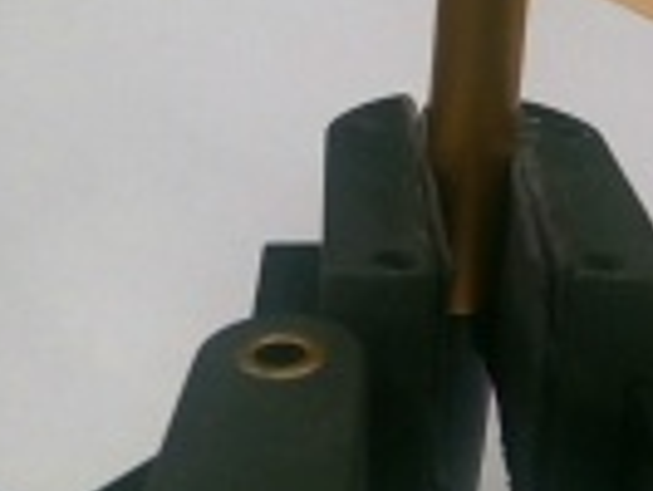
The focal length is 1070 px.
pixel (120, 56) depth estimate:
0.48 meters
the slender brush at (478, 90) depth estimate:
0.09 meters
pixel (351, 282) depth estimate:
0.08 meters
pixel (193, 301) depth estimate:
0.37 meters
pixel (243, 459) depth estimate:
0.06 meters
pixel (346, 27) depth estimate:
0.48 meters
